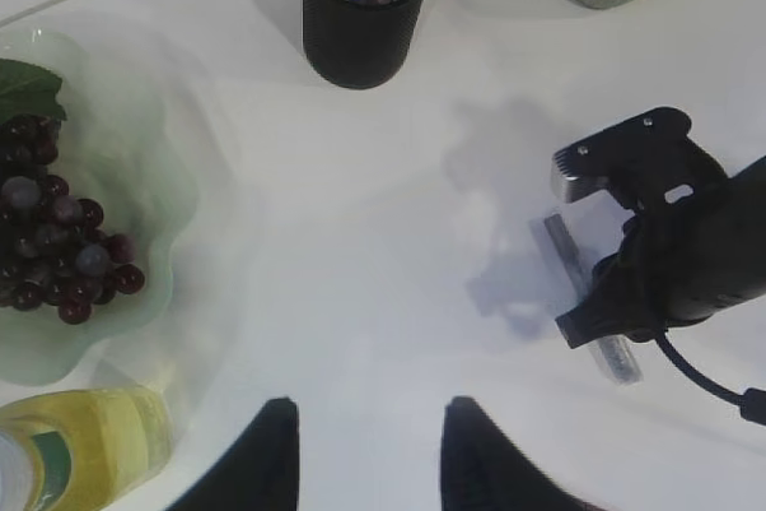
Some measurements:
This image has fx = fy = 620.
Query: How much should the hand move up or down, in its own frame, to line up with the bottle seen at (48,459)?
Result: down: 8.5 cm
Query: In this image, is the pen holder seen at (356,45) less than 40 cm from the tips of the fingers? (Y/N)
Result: Y
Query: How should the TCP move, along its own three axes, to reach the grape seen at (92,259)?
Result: left: 15.6 cm, down: 4.7 cm, forward: 23.7 cm
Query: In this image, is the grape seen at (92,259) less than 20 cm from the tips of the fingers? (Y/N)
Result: N
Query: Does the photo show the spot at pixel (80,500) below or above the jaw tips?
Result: below
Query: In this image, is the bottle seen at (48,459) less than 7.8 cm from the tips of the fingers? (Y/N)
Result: N
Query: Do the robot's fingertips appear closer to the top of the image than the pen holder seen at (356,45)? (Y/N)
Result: N
